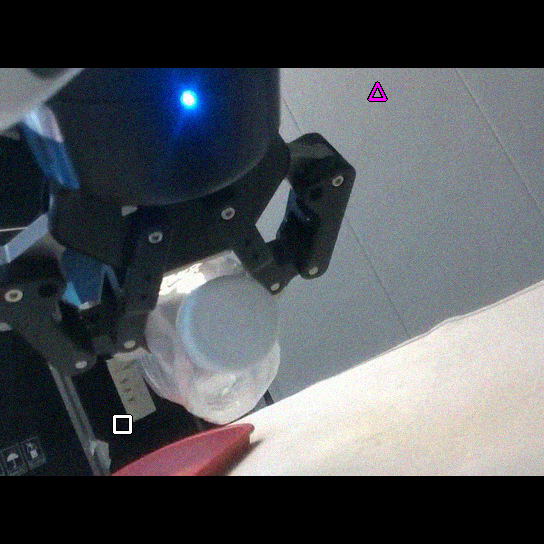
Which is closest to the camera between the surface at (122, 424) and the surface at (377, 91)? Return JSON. {"result": "surface at (377, 91)"}
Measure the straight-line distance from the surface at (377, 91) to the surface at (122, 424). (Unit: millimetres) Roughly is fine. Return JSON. {"result_mm": 1806}
